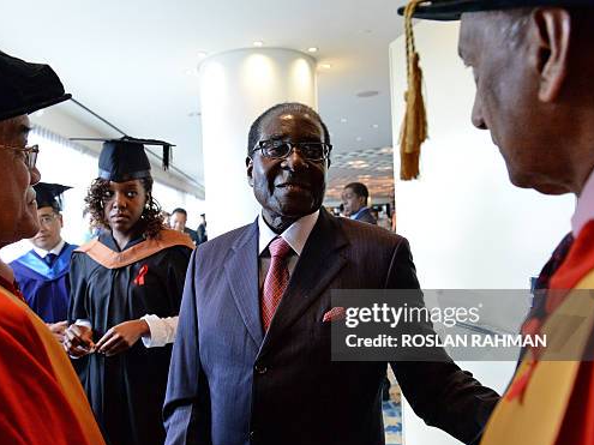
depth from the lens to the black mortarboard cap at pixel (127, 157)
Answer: The estimated depth of the black mortarboard cap at pixel (127, 157) from the camera is 2217 mm.
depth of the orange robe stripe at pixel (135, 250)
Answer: The estimated depth of the orange robe stripe at pixel (135, 250) from the camera is 2156 mm.
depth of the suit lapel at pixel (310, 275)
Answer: The estimated depth of the suit lapel at pixel (310, 275) from the camera is 1423 mm.
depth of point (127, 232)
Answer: The estimated depth of point (127, 232) from the camera is 2203 mm.
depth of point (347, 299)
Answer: The estimated depth of point (347, 299) from the camera is 1398 mm.
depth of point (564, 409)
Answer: The estimated depth of point (564, 409) from the camera is 866 mm.
